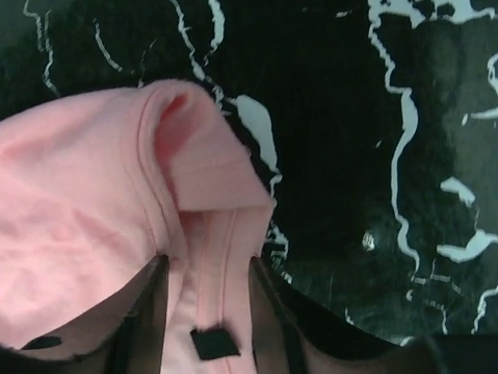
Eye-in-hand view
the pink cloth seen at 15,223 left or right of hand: left
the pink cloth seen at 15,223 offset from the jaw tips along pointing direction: 2.1 centimeters
